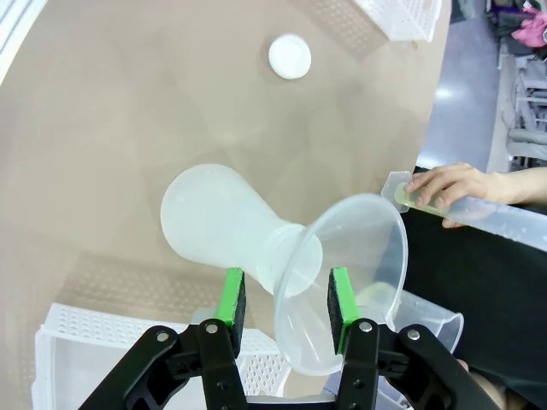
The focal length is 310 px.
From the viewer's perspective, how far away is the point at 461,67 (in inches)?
85.94

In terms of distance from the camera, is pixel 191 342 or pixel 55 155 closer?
pixel 191 342

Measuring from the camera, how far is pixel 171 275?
1.045 ft

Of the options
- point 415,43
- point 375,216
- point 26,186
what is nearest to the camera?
point 375,216

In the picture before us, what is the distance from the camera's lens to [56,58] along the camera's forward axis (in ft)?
0.700

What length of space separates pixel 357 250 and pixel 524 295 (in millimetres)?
354

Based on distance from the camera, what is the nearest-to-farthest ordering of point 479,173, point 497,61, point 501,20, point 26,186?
1. point 26,186
2. point 479,173
3. point 501,20
4. point 497,61

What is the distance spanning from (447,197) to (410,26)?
25.8cm

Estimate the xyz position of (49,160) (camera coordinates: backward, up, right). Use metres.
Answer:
(-0.231, 0.045, -0.211)

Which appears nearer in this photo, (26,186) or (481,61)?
(26,186)

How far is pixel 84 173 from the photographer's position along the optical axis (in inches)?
9.95

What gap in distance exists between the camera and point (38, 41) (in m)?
0.198

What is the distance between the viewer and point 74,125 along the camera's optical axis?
239 millimetres

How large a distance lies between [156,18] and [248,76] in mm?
121

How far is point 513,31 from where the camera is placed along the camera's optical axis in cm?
212.6

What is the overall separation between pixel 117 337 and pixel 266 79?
0.313 m

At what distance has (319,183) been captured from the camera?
1.326ft

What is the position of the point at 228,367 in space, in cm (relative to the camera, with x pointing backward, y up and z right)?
(-8.7, -4.9, -1.5)

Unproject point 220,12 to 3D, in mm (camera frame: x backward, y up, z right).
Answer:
(-289, 216, -62)

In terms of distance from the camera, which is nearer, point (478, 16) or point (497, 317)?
point (497, 317)

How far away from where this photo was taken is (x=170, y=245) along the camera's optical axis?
315mm

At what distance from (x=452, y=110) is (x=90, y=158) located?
262.7 cm

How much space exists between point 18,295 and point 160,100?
251 millimetres
